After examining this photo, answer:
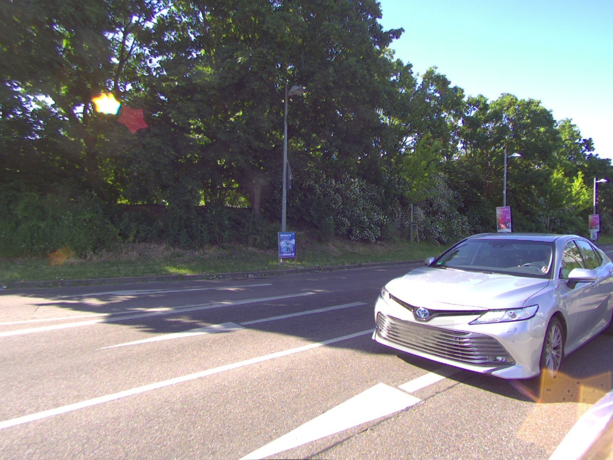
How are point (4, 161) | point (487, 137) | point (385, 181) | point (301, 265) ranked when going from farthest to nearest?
point (487, 137), point (385, 181), point (4, 161), point (301, 265)

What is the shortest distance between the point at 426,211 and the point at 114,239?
20331 mm

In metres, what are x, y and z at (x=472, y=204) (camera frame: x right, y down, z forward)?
(13.17, -1.95, 30.82)

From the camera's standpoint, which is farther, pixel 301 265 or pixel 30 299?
pixel 301 265

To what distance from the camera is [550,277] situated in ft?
13.9

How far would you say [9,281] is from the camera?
886cm

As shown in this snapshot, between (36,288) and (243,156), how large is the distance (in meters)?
7.34

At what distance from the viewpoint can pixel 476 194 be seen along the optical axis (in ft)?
112

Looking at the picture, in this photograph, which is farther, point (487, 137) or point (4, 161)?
point (487, 137)

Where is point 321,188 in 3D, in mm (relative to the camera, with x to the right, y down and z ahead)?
(857, -2333, 21913)

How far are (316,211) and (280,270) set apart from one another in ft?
24.5

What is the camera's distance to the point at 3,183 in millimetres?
13170

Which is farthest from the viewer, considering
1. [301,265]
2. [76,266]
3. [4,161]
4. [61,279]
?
[4,161]

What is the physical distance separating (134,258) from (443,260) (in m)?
10.4

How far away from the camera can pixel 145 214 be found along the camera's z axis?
1442 centimetres

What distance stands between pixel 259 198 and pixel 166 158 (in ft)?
17.4

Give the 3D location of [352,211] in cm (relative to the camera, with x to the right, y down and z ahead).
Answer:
(244, -96, 2051)

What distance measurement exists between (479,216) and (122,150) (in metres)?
26.1

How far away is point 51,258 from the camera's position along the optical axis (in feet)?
37.3

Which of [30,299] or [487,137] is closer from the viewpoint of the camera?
[30,299]

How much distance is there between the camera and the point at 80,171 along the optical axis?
14.7 metres

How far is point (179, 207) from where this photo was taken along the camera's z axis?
13.2m

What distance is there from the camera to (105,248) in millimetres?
12474
